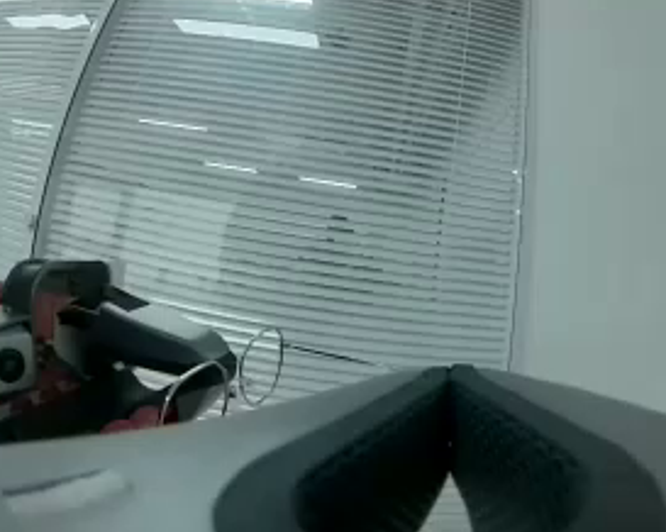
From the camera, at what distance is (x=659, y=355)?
46.0 cm

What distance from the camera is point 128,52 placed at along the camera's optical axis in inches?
31.79

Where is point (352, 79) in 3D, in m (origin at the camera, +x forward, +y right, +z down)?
(0.732, 0.026, -0.394)

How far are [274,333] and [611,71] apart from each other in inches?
35.07

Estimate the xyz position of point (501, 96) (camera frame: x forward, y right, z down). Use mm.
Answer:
(690, 358, -370)

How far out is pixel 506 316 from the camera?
0.693 metres

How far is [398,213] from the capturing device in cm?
72.0

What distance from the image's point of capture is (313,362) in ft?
2.403

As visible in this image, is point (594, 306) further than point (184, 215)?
No

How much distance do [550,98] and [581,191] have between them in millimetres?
212

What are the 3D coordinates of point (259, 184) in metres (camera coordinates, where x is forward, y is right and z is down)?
(0.750, -0.150, -0.158)

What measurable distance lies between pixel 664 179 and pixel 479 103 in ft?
1.379

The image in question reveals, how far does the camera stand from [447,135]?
708 mm

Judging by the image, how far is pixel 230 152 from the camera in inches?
29.90

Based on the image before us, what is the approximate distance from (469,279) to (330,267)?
274 millimetres

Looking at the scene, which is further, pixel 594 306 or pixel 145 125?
pixel 145 125

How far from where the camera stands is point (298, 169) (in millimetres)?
743

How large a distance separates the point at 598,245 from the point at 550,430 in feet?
2.168

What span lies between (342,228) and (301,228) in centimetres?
8.1

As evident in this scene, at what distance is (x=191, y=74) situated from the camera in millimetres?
778
